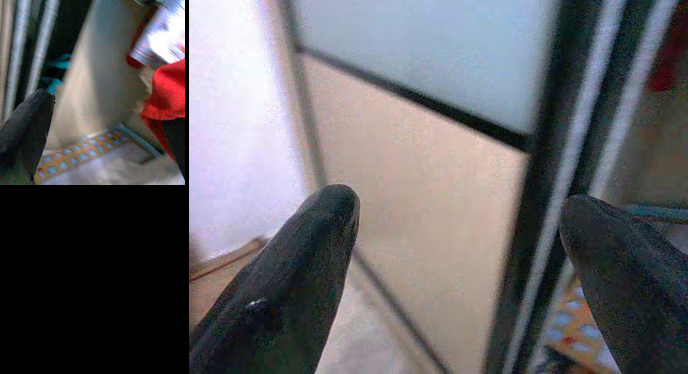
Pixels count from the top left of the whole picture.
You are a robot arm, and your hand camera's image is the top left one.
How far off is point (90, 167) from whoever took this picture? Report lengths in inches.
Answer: 18.7
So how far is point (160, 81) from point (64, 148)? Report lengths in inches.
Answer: 20.7
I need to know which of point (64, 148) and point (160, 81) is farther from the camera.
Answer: point (64, 148)
